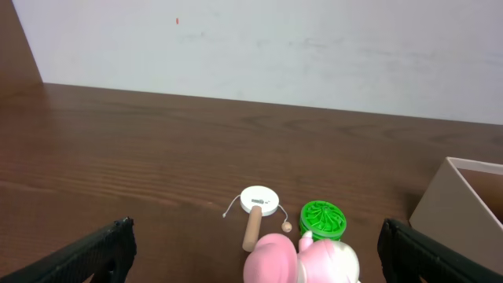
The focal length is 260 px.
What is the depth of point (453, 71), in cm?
53.6
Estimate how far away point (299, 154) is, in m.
0.440
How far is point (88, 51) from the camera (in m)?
0.585
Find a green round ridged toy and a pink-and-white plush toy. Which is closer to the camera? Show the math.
Green round ridged toy: at (322, 217), depth ~ 29.0 cm
Pink-and-white plush toy: at (325, 263), depth ~ 22.3 cm
Compare the depths: 22.3 < 29.0
Closer to the camera: pink-and-white plush toy
